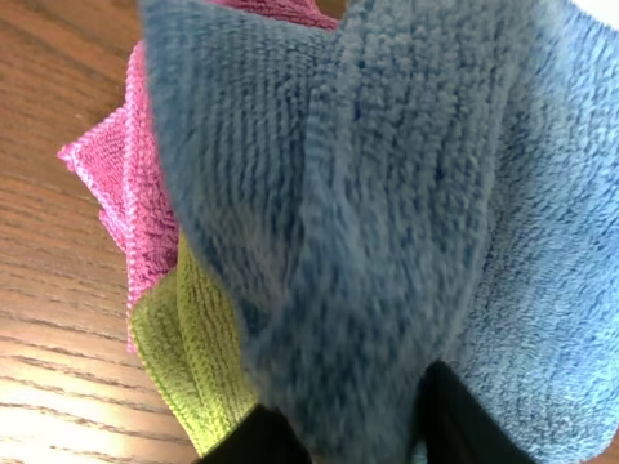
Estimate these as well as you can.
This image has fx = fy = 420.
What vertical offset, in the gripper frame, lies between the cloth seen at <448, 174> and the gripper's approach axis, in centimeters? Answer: up by 4.5 cm
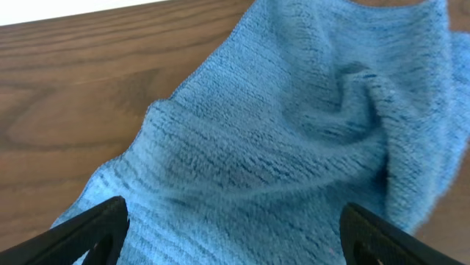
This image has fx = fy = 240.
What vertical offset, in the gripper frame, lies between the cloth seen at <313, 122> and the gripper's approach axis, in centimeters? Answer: up by 1.6 cm
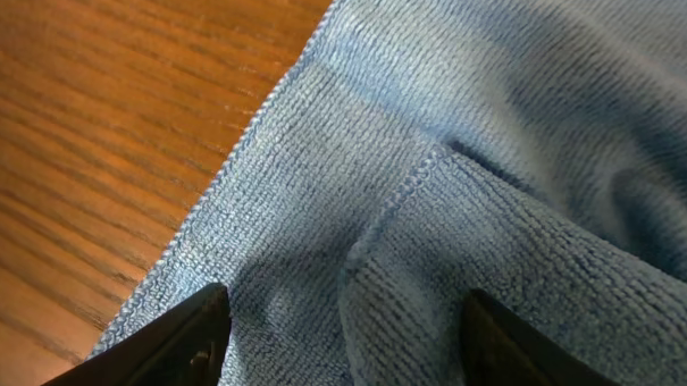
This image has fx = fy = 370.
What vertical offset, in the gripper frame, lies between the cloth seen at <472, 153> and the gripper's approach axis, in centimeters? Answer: up by 3.5 cm
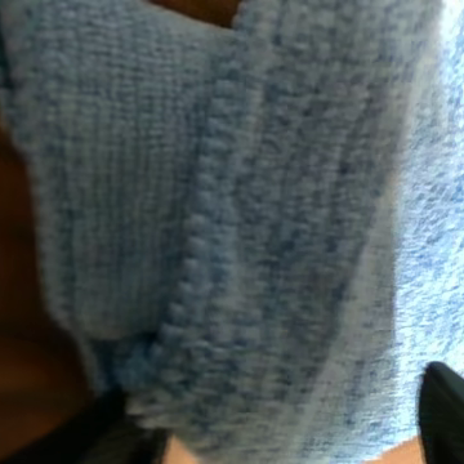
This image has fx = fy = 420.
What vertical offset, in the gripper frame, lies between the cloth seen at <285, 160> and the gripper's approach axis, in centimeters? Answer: up by 5.0 cm
